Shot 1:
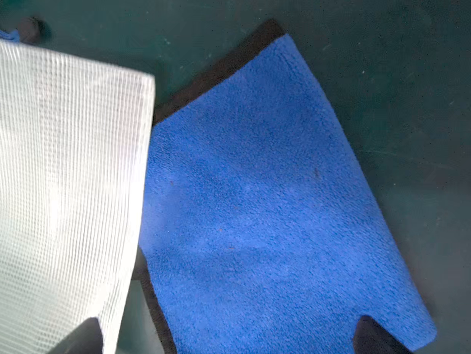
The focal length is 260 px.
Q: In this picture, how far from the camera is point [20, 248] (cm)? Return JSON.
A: {"answer_cm": 17.1}
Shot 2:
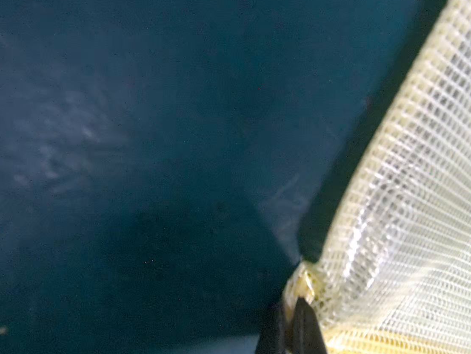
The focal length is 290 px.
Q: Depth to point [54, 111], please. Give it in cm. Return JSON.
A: {"answer_cm": 6.5}
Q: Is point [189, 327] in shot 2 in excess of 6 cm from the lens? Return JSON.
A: {"answer": true}
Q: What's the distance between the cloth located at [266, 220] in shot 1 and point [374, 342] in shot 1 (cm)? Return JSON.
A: {"answer_cm": 7.5}
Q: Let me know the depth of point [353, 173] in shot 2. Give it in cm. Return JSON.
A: {"answer_cm": 7.9}
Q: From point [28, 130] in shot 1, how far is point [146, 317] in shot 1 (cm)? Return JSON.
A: {"answer_cm": 14.9}
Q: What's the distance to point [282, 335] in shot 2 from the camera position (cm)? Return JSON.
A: {"answer_cm": 8.0}
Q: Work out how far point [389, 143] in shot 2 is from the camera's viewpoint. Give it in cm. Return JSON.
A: {"answer_cm": 7.6}
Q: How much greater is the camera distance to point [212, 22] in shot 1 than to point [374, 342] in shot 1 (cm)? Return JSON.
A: {"answer_cm": 6.9}
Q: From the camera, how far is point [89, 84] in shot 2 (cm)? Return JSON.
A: {"answer_cm": 6.4}
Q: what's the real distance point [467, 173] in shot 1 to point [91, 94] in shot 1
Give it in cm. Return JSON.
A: {"answer_cm": 21.2}
